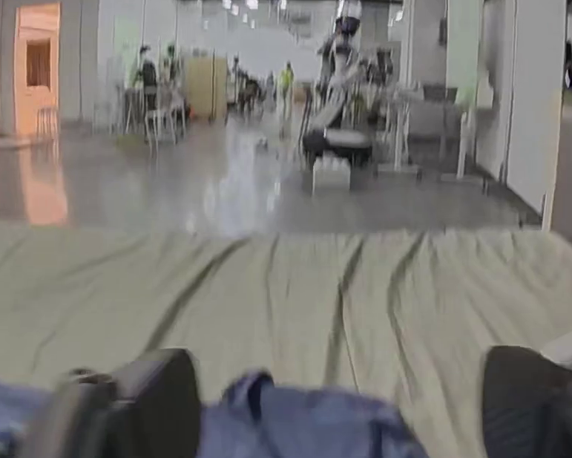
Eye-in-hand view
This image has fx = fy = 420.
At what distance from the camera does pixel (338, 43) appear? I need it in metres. roughly 3.881 metres
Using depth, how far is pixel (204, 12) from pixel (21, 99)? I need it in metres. roughly 3.642 metres
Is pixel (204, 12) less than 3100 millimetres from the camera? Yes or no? no
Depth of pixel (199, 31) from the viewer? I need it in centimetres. roughly 689.0 centimetres
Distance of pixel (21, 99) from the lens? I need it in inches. roughly 250.3 inches
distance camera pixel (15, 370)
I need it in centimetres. roughly 51.6 centimetres
